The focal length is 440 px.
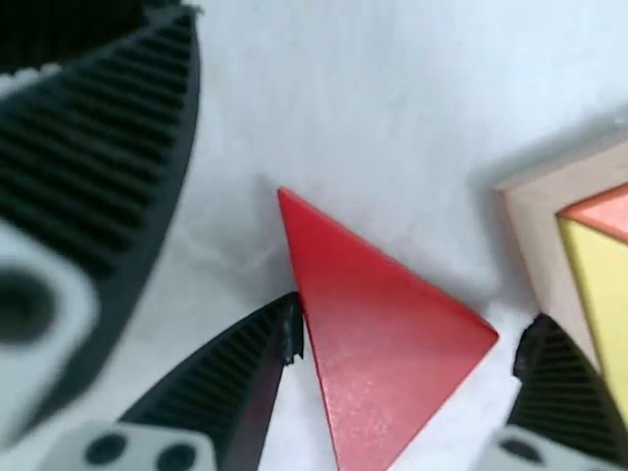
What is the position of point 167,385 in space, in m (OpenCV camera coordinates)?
(-0.032, 0.030, 0.090)

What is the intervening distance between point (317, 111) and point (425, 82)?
0.028 metres

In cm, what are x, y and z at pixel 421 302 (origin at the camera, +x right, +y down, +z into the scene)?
(2.7, 1.9, 12.3)

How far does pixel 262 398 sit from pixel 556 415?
0.060m

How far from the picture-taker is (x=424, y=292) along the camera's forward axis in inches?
4.84

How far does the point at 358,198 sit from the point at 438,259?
0.029m

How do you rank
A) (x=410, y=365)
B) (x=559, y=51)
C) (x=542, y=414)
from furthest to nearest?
(x=410, y=365), (x=559, y=51), (x=542, y=414)

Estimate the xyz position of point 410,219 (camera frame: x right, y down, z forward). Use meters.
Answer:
(0.024, -0.005, 0.122)

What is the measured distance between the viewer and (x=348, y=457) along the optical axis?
14.0 cm

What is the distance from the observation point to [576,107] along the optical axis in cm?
11.0

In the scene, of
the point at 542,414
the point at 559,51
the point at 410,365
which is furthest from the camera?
the point at 410,365

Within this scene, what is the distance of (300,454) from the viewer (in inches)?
6.02

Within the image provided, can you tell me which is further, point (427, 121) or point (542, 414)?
point (427, 121)

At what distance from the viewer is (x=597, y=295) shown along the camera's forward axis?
120 millimetres

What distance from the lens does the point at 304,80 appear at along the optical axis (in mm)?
111

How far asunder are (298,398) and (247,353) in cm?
5.1

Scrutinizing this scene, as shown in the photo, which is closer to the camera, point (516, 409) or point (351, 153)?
point (516, 409)

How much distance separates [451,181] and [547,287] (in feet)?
0.131

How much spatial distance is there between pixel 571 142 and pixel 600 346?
5.9cm

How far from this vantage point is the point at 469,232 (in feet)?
0.404

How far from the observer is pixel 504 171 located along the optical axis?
4.59 inches

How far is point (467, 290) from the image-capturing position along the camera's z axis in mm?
129

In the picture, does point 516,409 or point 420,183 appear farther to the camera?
point 420,183
